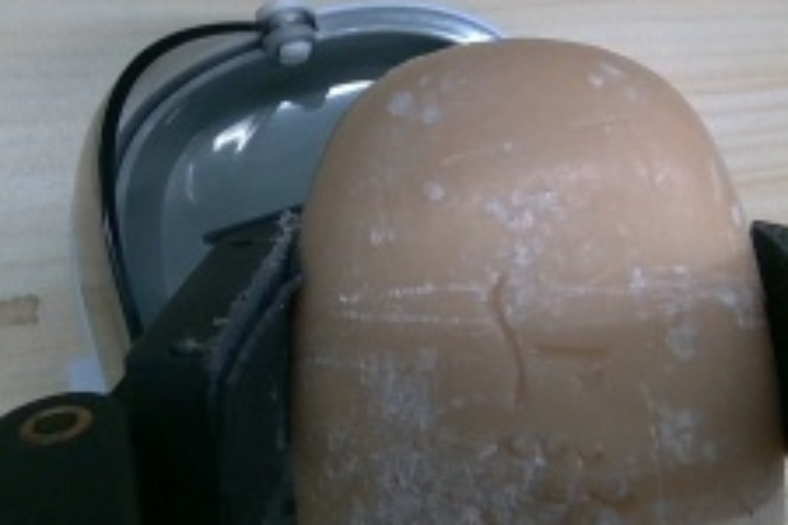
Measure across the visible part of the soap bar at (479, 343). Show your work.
Physical span ≈ 5.2 cm
Edge pixels: (295, 343), (768, 343)
Span in pixels = 768 - 295 = 473 px
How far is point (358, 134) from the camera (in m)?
0.089
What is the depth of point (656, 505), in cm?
7.4
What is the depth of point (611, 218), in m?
0.081
